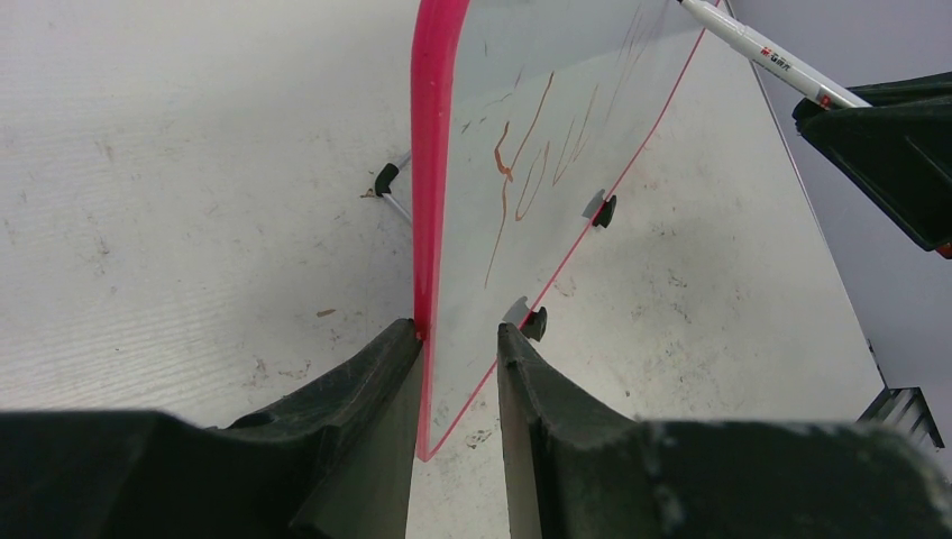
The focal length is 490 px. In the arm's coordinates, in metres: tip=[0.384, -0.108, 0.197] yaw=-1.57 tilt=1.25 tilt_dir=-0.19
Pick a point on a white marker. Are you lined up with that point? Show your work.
White marker: at (824, 92)
Where the gripper would land if lowered vertically: (314, 380)
Gap right in the picture ≈ 0.151 m
Gap up in the picture ≈ 0.113 m
Picture right, in the arm's axes = (cos(yaw), sin(yaw)) = (cos(-1.57), sin(-1.57)) = (0.001, -1.000)
Picture up, in the arm's axes = (-sin(yaw), cos(yaw)) = (1.000, 0.001)
Move = gap right × picture right + gap up × picture up = 0.151 × (0.001, -1.000) + 0.113 × (1.000, 0.001) = (0.113, -0.151) m
Target = tip + move = (0.384, -0.108) + (0.113, -0.151) = (0.497, -0.259) m
Length of the move = √(0.113² + (-0.151)²) = 0.189 m
Lined up (within 0.02 m)? 0.189 ≥ 0.02, so no
